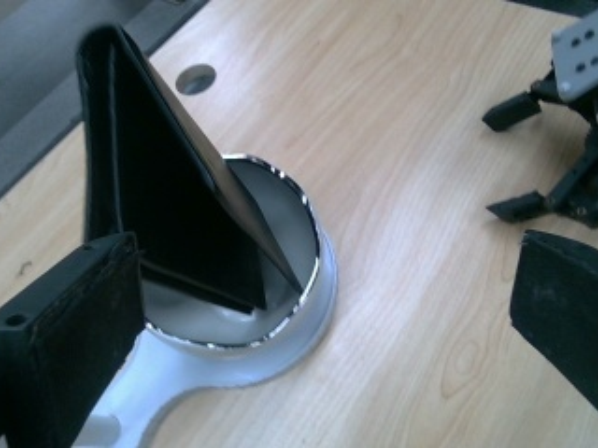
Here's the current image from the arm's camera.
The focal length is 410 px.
Q: Who is nearer to the camera, the spot at pixel (x=593, y=219) or the spot at pixel (x=337, y=215)?
A: The spot at pixel (x=593, y=219)
Q: camera to the spot at pixel (x=286, y=320) longer than camera to the white pan @ (x=260, y=361)? Write 1 for yes and 0 for no.
A: 0
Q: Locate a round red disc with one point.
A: Not in the image
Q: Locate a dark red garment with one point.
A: Not in view
